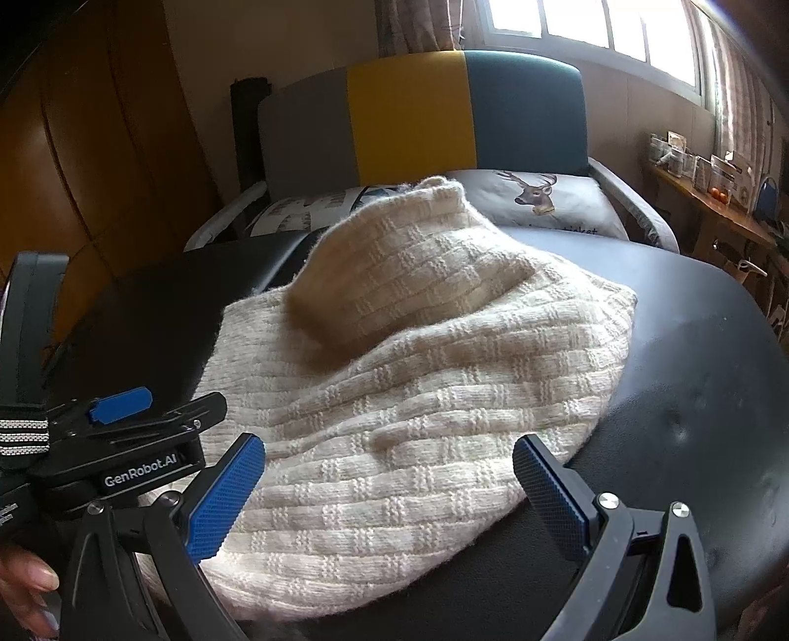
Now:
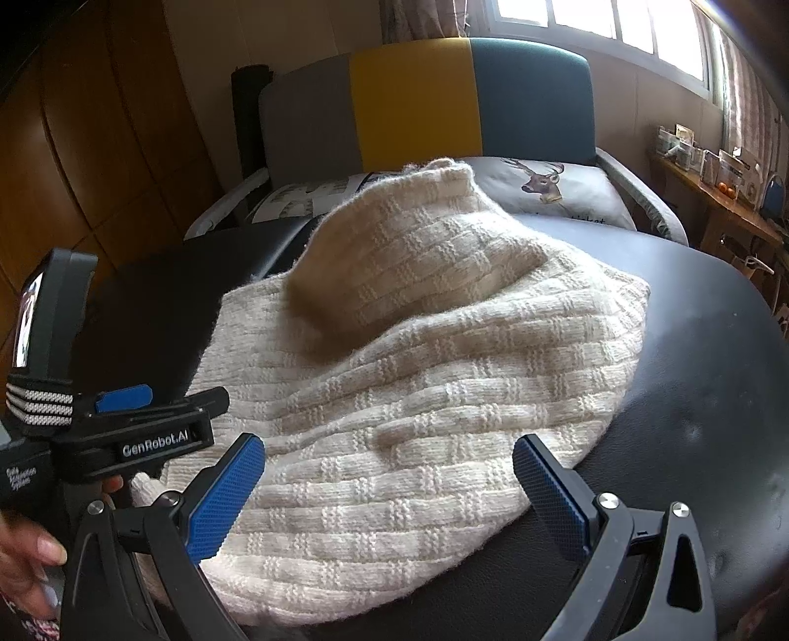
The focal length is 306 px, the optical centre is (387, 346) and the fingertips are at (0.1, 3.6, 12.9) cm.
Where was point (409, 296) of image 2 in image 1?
[403, 309]
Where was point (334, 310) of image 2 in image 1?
[333, 323]
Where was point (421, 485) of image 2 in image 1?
[415, 484]
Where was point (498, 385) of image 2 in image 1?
[486, 391]
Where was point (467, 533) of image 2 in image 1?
[458, 528]
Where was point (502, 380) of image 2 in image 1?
[490, 386]
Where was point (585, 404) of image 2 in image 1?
[570, 408]
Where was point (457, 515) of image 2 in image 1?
[448, 511]
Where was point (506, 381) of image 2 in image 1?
[493, 388]
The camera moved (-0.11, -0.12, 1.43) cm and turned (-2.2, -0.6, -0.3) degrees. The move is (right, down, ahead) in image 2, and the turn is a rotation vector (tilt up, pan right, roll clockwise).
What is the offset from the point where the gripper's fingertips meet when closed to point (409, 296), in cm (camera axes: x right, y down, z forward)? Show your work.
Same point in image 1: (403, 309)
Lens distortion: small
Without the rotation = (403, 309) rotated by (2.2, 0.6, 0.3) degrees = (407, 297)
Disparity in x = 407 - 409 = -2 px, too small to triangulate
Depth ≈ 21.7 cm
Right of the camera ≈ 1.6 cm
Down from the camera ≈ -3.7 cm
Offset = (right, down, depth) - fingertips = (1.6, -3.7, 21.7) - (0.1, 3.6, 12.9) = (1.5, -7.3, 8.8) cm
Between the fingers? no
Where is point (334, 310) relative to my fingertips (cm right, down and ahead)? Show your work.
Same point in image 1: (333, 323)
Lens distortion: small
Without the rotation = (333, 323) rotated by (2.2, 0.6, 0.3) degrees = (336, 311)
Disparity in x = 336 - 334 = 2 px, too small to triangulate
Depth ≈ 25.3 cm
Right of the camera = (x - centre x) * depth / focal length = (334 - 387) * 25.3 / 306 = -4.4 cm
Down from the camera = (y - centre y) * depth / focal length = (310 - 346) * 25.3 / 306 = -3.0 cm
Offset = (right, down, depth) - fingertips = (-4.4, -3.0, 25.3) - (0.1, 3.6, 12.9) = (-4.5, -6.6, 12.4) cm
Between the fingers? no
